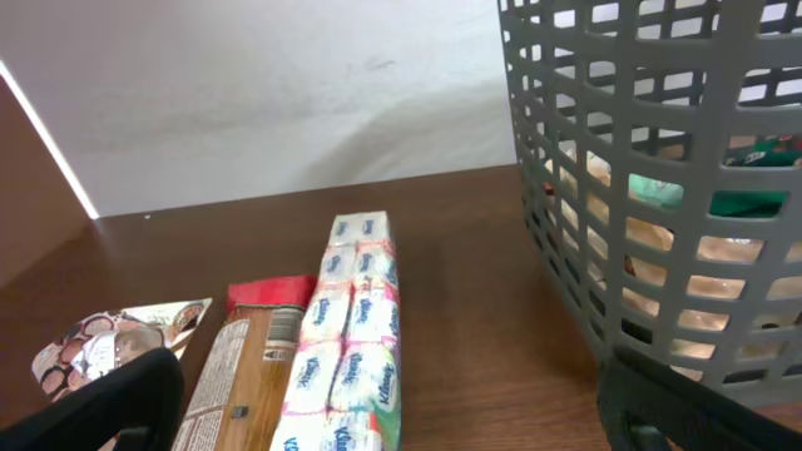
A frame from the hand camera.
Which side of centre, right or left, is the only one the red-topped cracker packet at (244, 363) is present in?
left
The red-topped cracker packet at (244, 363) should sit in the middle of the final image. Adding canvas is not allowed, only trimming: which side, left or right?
right
